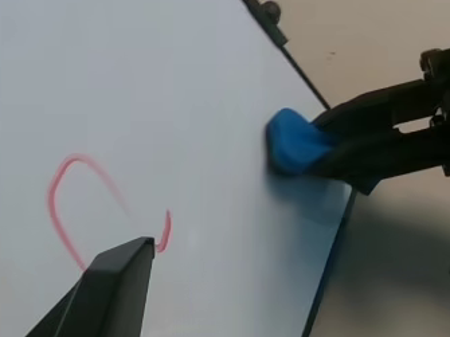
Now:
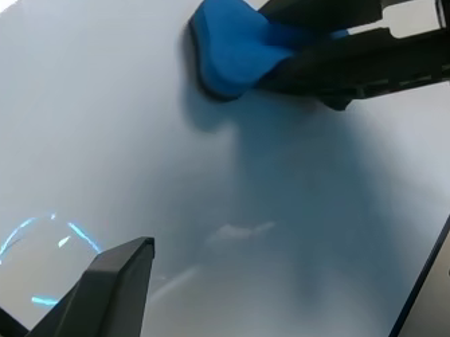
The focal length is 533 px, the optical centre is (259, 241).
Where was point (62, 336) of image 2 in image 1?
on the gripper
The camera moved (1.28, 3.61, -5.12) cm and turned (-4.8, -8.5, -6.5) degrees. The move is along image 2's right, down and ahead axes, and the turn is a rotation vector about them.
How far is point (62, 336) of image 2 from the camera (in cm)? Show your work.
Same point in image 1: it moves with the camera, so can't triangulate
Estimated depth ≈ 8.4 cm
